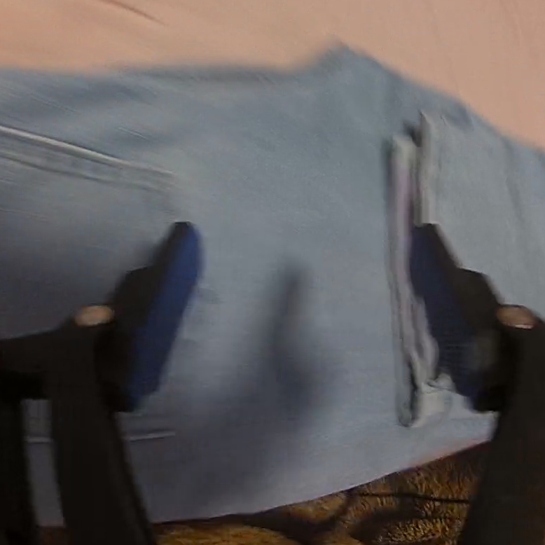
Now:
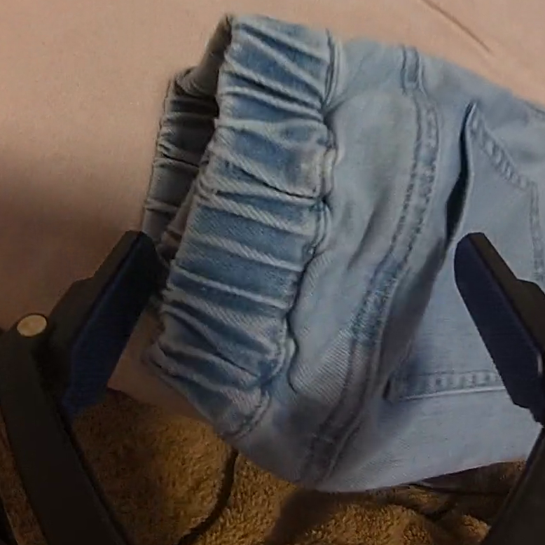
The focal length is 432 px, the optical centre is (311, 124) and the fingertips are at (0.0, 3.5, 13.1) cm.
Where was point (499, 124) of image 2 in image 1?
[58, 114]
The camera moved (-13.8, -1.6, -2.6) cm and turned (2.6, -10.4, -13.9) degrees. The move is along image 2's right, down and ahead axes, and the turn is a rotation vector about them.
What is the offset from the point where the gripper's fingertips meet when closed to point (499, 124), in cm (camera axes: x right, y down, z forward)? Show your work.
In image 1: (58, 114)
Lens distortion: too large to triangulate
Estimated depth: about 17.7 cm
Right of the camera: about 8.3 cm
Down from the camera: about 0.0 cm
Offset = (right, down, depth) - fingertips = (8.3, 0.0, 17.7) - (0.0, 3.5, 13.1) = (8.3, -3.5, 4.6) cm
Between the fingers? no
